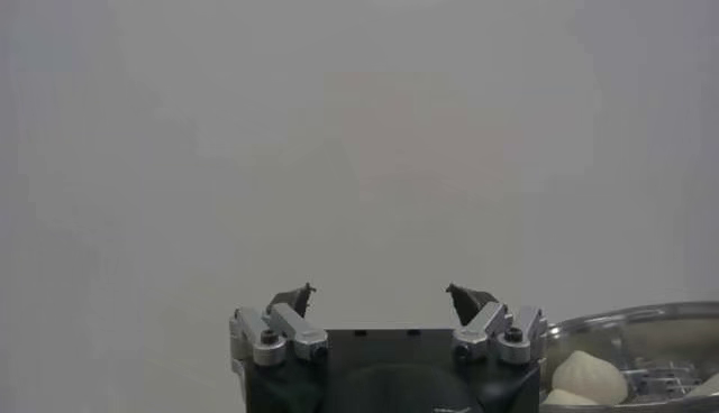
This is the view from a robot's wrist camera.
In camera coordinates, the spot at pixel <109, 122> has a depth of 52.5 cm.
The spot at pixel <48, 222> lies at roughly 52.0 cm from the camera.
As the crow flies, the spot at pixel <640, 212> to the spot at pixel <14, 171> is 96.4 cm.
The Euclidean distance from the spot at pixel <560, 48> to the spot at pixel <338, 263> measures 50.1 cm.
